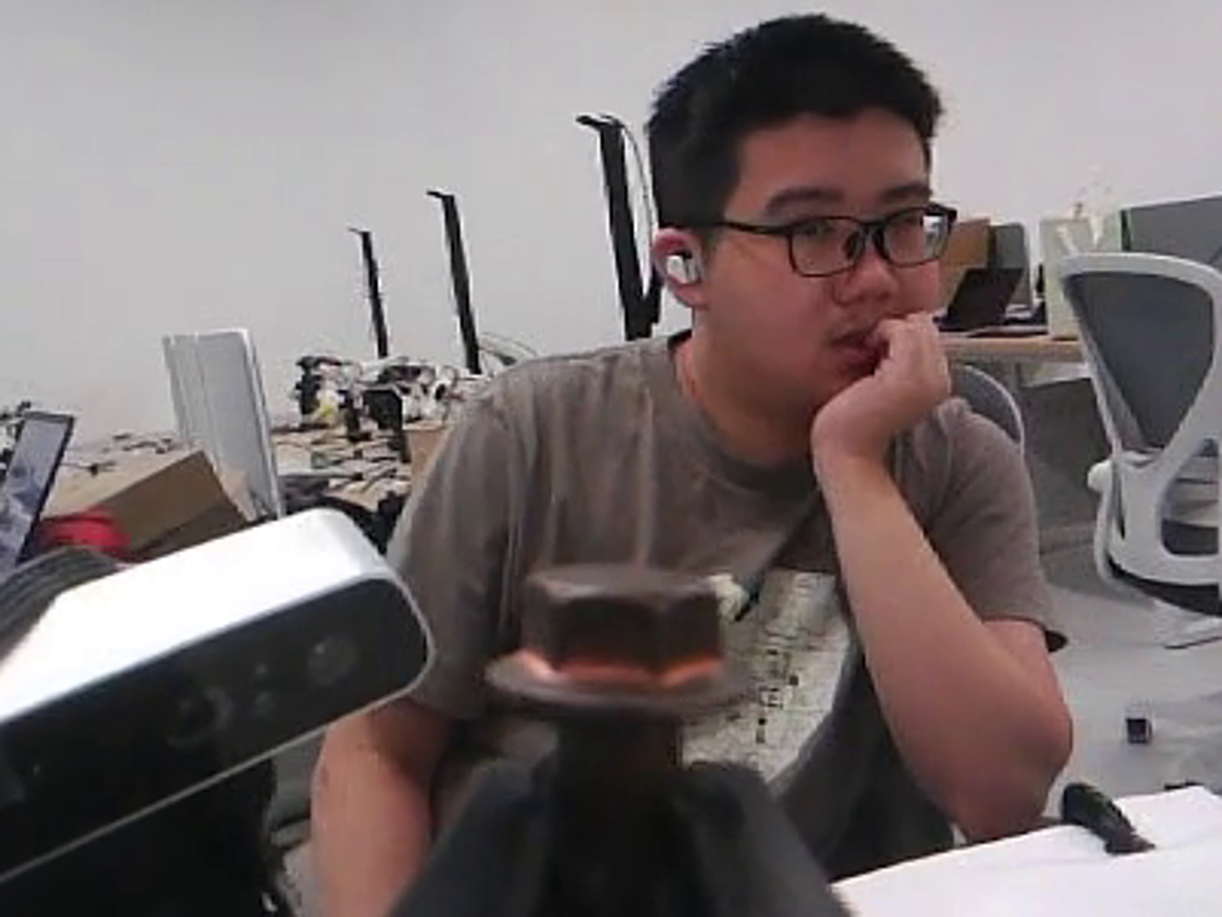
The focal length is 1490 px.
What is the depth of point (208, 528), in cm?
212.9
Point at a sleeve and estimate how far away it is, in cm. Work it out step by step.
Location: (452, 540)
Edges: (433, 709), (467, 406)
Span in pixels = √((467 - 433)² + (709 - 406)²) = 305 px
Real span ≈ 19.7 cm
Distance = focal length · real span / span in pixels = 1490 · 19.7 / 305 = 96.2 cm
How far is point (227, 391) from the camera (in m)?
2.38
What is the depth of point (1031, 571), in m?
0.92
